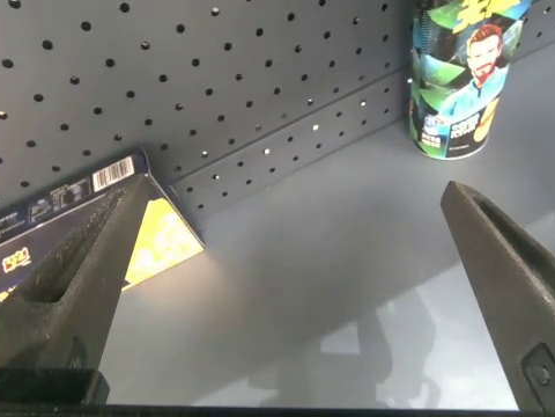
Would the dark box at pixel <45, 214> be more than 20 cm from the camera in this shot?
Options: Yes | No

Yes

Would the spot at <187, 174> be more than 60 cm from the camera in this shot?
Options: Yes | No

No

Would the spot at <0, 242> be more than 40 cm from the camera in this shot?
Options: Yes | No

No

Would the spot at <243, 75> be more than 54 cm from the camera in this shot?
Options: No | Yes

No

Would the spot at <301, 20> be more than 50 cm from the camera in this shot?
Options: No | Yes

No

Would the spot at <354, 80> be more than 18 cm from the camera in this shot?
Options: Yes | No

Yes

